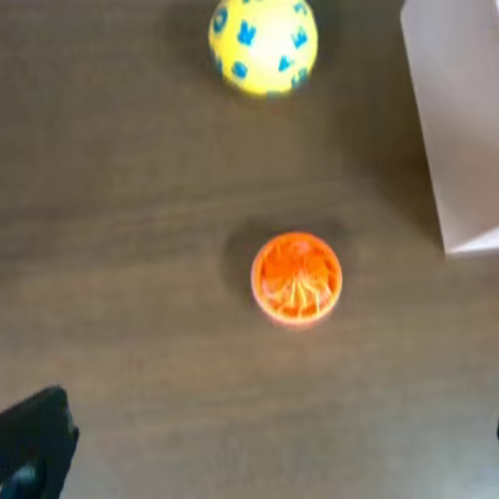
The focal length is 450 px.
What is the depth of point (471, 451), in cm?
26.6
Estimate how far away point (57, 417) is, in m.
0.089
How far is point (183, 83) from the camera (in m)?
0.305
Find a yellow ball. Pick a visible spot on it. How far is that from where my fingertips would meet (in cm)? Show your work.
Where the fingertips would meet: pixel (286, 409), depth ≈ 9.5 cm
Yellow ball: pixel (264, 29), depth ≈ 25.1 cm
Ahead = object depth - fingertip depth = 25.1 - 9.5 = 15.6 cm
Right of the fingertips ≈ -1.4 cm
Down from the fingertips ≈ -15.7 cm
Total distance = √(ahead² + right² + down²) = √(15.6² + (-1.4)² + (-15.7)²) = 22.2 cm
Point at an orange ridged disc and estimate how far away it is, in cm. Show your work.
Location: (297, 270)
Edge pixels: (296, 233), (296, 325)
Apparent size = 325 - 233 = 92 px
True size ≈ 5.2 cm
Distance from the camera = focal length × true size / apparent size = 450 × 5.2 / 92 = 25.4 cm
